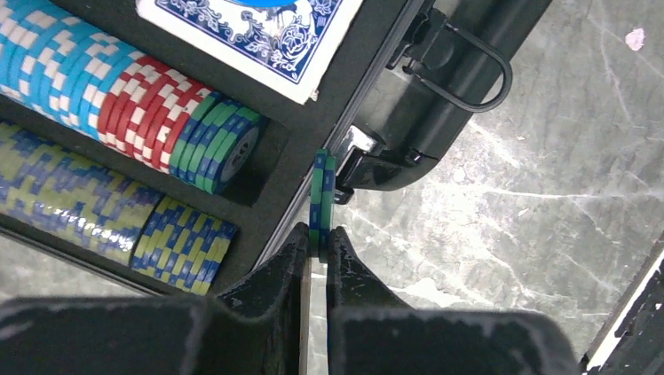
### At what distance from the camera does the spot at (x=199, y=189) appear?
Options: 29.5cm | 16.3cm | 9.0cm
16.3cm

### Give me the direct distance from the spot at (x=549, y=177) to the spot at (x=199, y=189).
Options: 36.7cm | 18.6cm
18.6cm

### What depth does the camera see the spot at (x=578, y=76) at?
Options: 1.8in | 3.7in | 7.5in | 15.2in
7.5in

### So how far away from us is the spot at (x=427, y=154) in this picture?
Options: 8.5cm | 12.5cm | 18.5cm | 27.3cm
18.5cm

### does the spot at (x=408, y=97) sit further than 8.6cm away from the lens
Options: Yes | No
Yes

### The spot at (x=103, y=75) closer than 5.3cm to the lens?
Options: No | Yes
No

